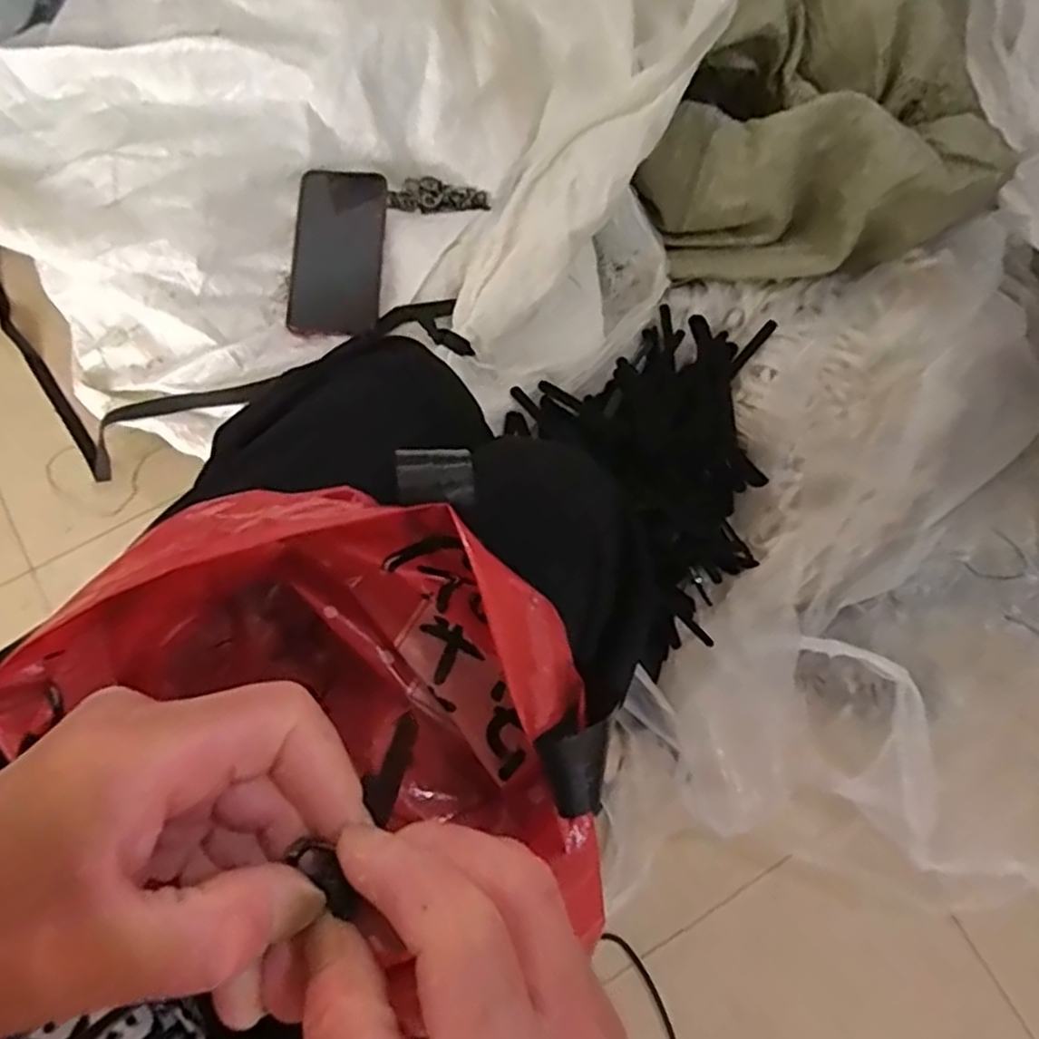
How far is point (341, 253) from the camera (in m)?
0.63
